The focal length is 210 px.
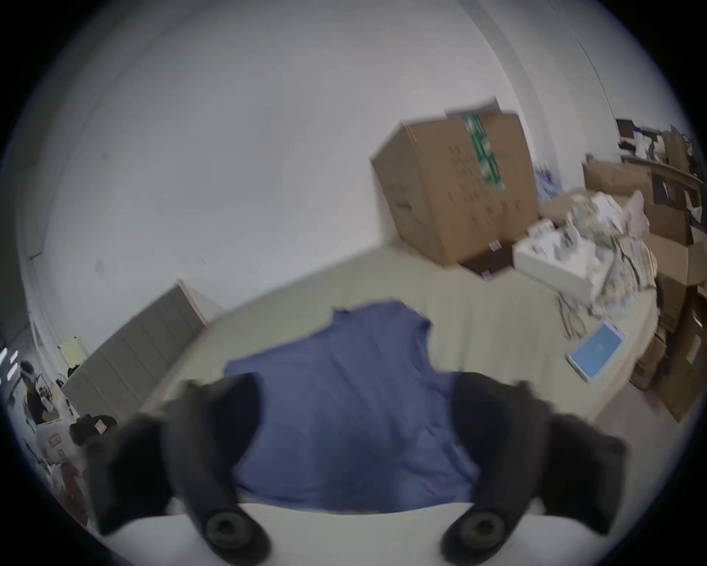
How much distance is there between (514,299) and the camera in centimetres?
41.4

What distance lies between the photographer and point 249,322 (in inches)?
37.64

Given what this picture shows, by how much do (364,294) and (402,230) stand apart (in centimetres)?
53.0

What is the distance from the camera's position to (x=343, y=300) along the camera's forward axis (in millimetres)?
783

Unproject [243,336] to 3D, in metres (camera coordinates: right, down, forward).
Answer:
(-0.488, 0.238, 0.828)

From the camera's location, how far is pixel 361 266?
1047mm

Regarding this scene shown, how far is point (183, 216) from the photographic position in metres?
1.04

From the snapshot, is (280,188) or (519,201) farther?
(280,188)

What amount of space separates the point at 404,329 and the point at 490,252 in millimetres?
479

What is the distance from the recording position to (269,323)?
845 mm

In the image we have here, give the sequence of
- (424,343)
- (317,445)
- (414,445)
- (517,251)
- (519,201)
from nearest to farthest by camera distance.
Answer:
(414,445)
(317,445)
(424,343)
(517,251)
(519,201)

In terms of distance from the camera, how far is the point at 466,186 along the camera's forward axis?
58.2 centimetres

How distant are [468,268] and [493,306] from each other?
228 millimetres

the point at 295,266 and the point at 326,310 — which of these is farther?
the point at 295,266

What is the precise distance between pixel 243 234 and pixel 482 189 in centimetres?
126.1

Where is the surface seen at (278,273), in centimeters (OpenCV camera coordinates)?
(-47.3, -6.1, 126.5)

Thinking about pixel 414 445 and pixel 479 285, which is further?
pixel 479 285

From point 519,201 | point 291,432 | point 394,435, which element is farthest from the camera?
point 519,201

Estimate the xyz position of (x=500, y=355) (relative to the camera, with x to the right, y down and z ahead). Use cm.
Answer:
(27.8, 13.6, 31.5)

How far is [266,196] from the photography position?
108.8cm

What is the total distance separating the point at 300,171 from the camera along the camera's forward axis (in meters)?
1.06

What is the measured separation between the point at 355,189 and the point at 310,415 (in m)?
1.12

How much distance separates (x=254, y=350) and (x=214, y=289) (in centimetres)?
86.0
